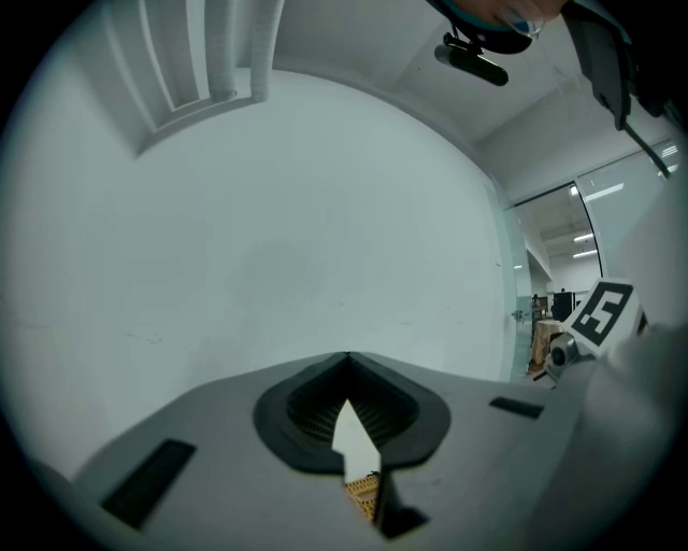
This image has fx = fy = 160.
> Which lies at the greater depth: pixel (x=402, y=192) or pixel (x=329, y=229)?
pixel (x=402, y=192)
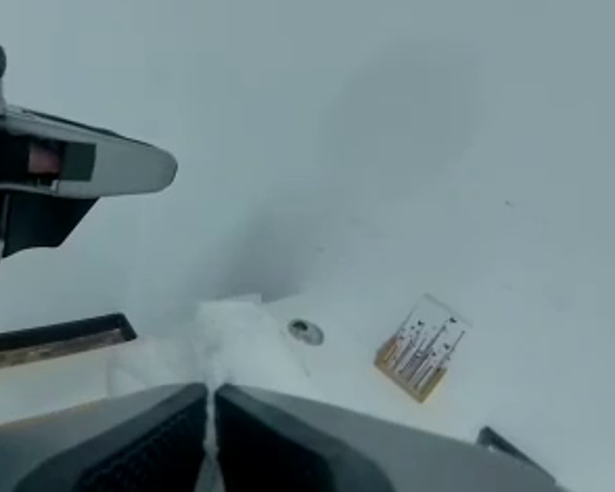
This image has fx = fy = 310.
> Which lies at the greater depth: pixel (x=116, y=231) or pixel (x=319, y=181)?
pixel (x=116, y=231)
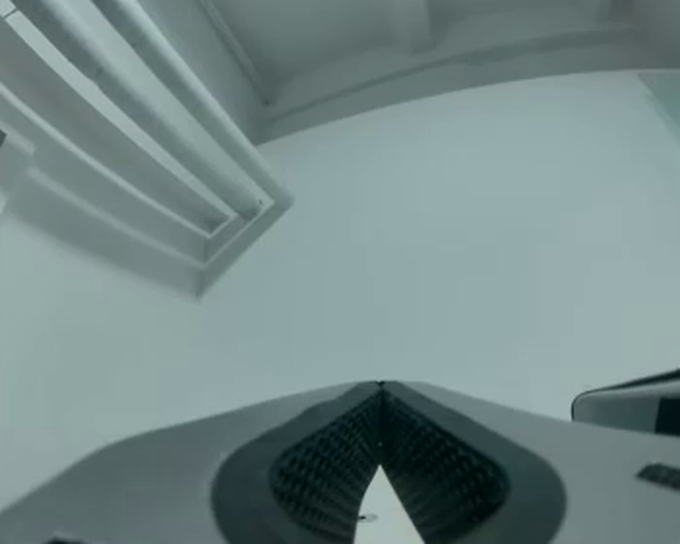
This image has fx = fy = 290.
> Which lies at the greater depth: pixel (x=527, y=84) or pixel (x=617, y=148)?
pixel (x=527, y=84)
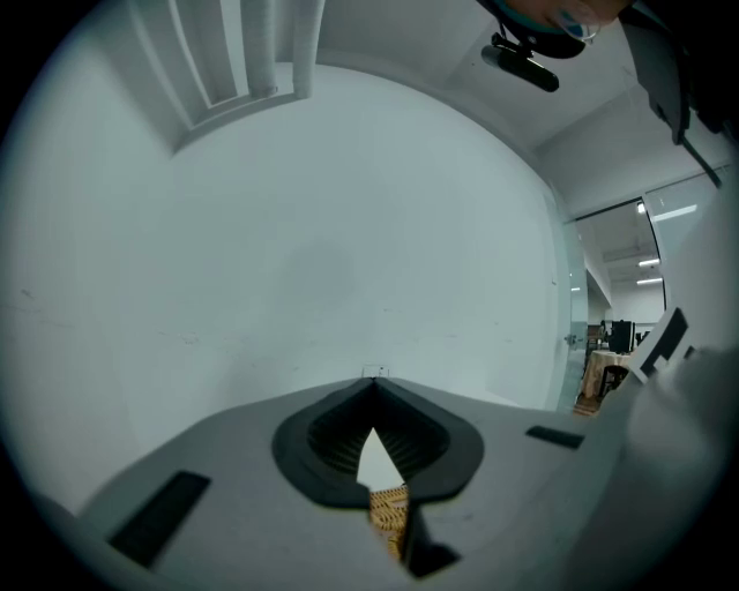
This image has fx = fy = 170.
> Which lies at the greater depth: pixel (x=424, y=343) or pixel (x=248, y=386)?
pixel (x=424, y=343)
